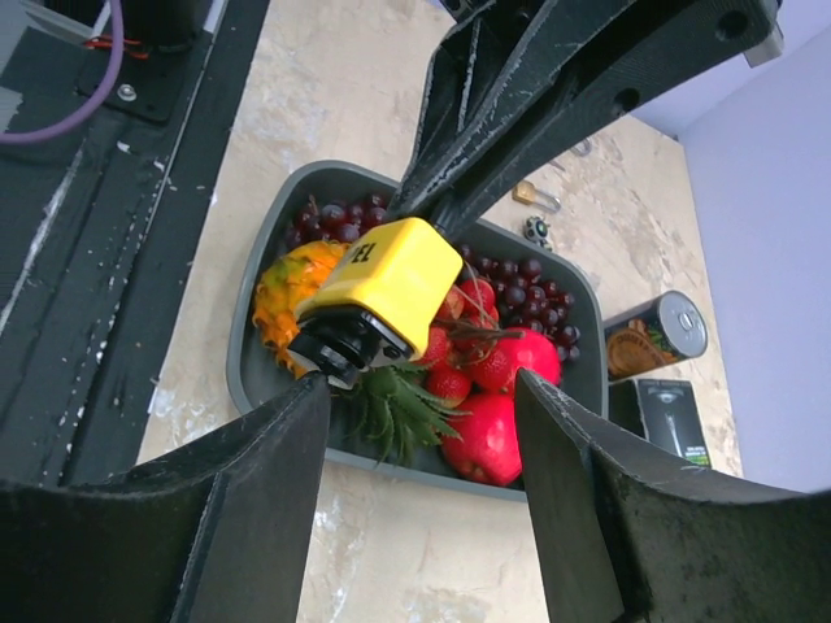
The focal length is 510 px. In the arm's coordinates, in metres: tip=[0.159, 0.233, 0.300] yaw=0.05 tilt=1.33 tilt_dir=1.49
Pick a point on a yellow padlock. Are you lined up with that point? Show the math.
Yellow padlock: pixel (391, 278)
Where the gripper would land if lowered vertically: (240, 479)
Gap right in the picture ≈ -0.019 m, after correcting for the viewing angle (in raw pixels, the point is right of the landing spot)
Gap up in the picture ≈ 0.021 m
Picture right, in the arm's axes = (cos(yaw), sin(yaw)) = (cos(0.05), sin(0.05)) = (0.999, 0.050)
Picture up, in the arm's axes = (-sin(yaw), cos(yaw)) = (-0.050, 0.999)
Move = gap right * picture right + gap up * picture up = -0.019 * (0.999, 0.050) + 0.021 * (-0.050, 0.999) = (-0.020, 0.020) m
Target = tip + move = (0.159, 0.233) + (-0.020, 0.020) = (0.139, 0.253) m
Distance to move = sqrt((-0.020)^2 + 0.020^2) = 0.028 m
Lined up (within 0.02 m)? 0.028 >= 0.02, so no
